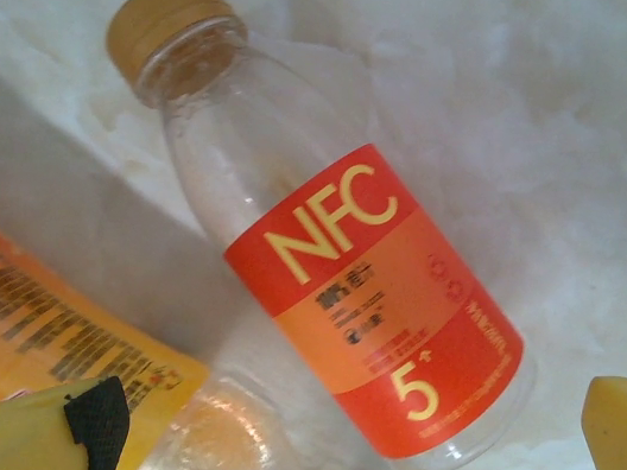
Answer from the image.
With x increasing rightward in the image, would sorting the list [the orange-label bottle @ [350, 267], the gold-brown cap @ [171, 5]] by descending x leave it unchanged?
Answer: yes
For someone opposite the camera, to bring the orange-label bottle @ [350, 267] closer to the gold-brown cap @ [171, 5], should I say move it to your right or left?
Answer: right
